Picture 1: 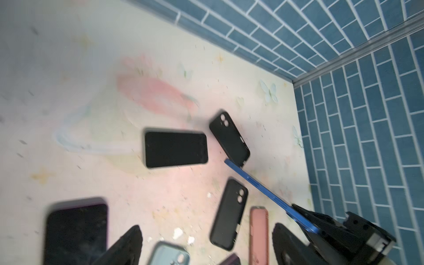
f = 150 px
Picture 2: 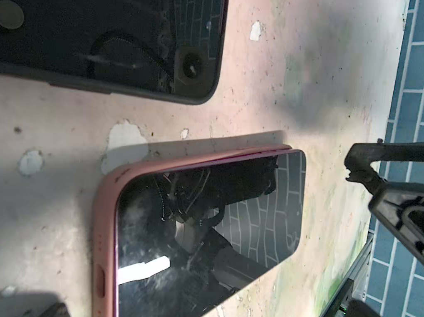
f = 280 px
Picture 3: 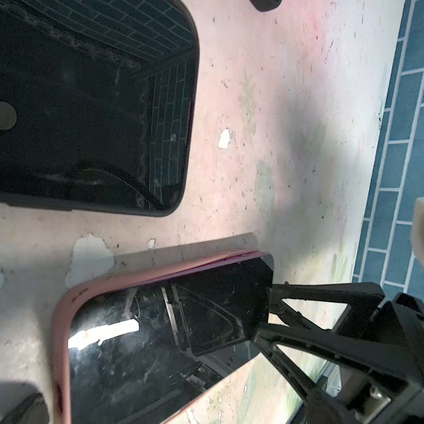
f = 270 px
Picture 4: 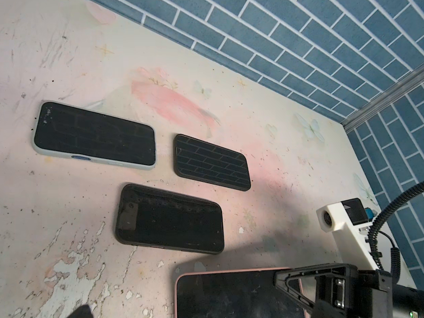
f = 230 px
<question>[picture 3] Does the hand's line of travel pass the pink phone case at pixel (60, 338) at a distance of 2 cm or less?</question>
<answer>No.</answer>
